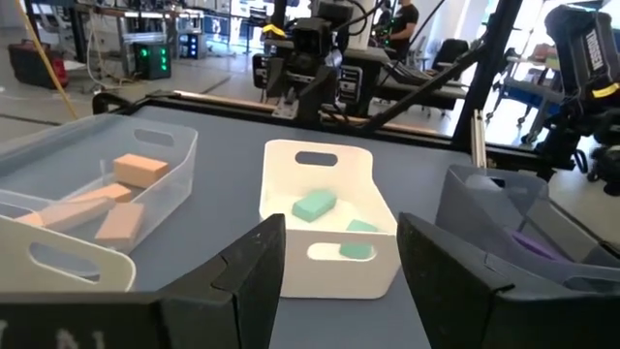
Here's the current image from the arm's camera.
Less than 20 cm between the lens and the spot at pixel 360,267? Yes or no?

No.

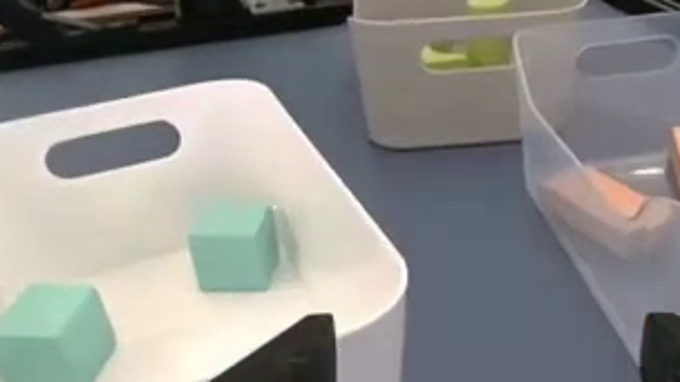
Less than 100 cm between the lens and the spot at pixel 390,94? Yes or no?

Yes.

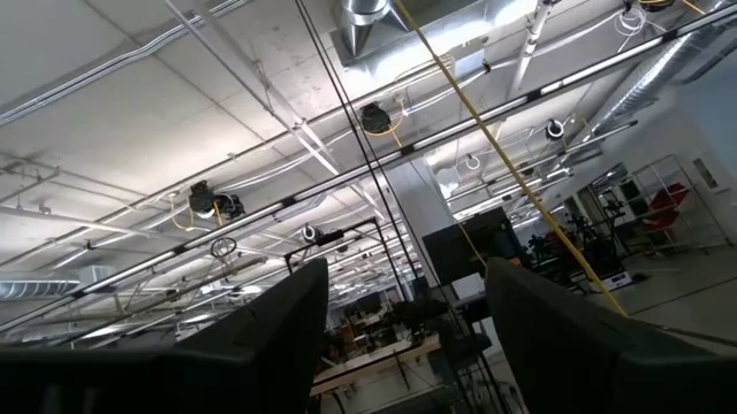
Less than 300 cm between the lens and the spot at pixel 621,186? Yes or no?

No.

